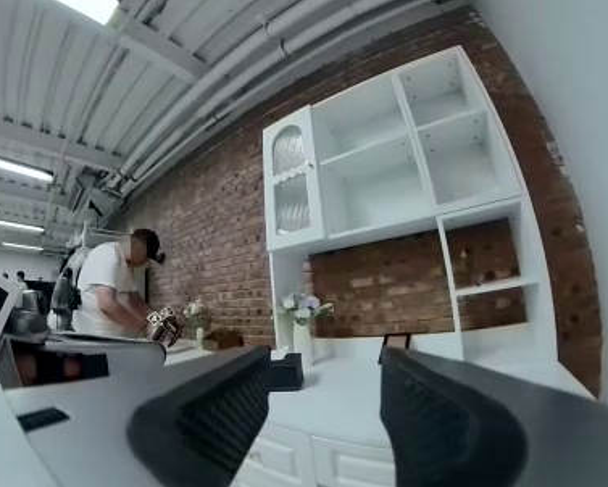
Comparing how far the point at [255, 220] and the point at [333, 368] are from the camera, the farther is the point at [255, 220].
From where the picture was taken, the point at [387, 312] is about 104 cm away.
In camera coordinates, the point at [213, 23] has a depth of 129 cm.
